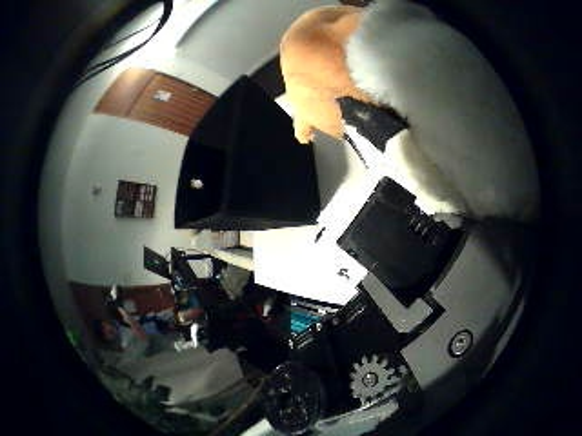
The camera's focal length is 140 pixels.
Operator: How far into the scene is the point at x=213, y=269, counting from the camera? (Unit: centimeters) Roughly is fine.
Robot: Around 224 cm.
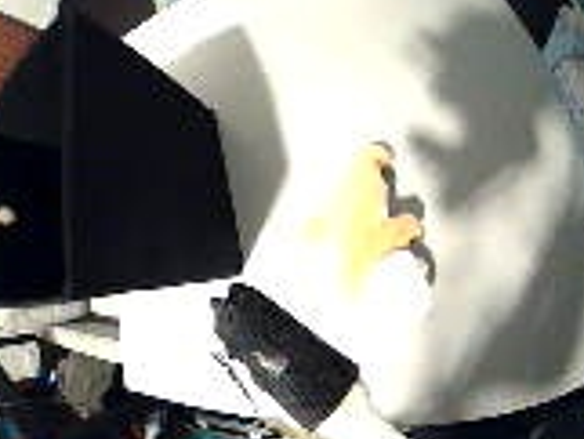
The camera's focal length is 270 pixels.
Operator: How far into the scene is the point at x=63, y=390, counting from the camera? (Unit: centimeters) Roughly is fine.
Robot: Around 91 cm.
